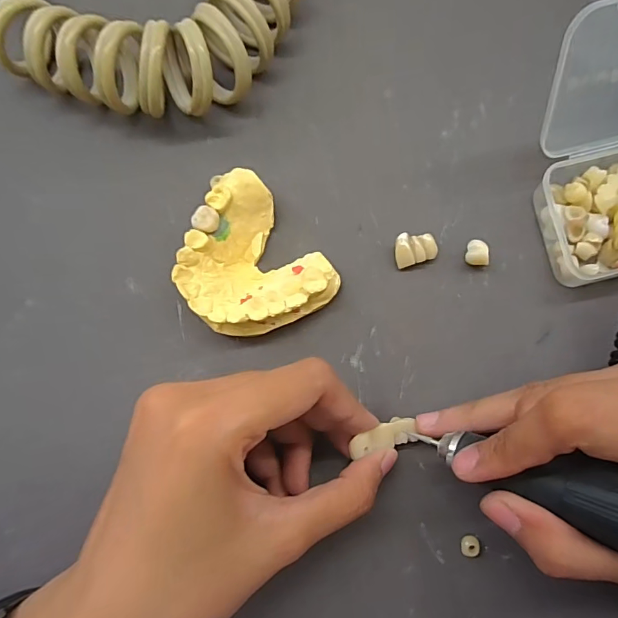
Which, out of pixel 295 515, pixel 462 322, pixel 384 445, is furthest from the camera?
pixel 462 322

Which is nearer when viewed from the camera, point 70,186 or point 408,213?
point 408,213

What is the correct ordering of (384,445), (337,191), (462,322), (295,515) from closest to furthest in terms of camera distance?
(295,515) < (384,445) < (462,322) < (337,191)

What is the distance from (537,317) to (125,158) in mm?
214

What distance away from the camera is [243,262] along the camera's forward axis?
0.715 feet

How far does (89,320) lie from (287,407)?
0.430 ft

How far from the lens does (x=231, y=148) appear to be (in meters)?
0.24

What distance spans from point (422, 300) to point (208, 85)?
133 mm

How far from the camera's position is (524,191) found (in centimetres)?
21.5

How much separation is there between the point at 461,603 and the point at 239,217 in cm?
20.0

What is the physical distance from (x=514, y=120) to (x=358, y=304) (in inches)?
4.71

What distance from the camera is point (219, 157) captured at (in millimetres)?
236

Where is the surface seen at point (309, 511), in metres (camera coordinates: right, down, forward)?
(0.001, 0.073, 0.150)

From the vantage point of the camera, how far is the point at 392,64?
235 mm

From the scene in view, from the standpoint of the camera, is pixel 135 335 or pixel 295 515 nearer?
pixel 295 515

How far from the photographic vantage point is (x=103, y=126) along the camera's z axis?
0.25 metres

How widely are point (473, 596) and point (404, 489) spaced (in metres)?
0.06

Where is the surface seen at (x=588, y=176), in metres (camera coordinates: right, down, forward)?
(0.130, -0.060, 0.204)

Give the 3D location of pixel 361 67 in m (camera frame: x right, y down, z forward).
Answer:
(0.028, -0.116, 0.237)

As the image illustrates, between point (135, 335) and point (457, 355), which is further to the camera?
point (135, 335)

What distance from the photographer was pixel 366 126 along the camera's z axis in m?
0.23

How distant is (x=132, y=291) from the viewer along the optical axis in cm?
22.2

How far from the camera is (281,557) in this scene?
145mm
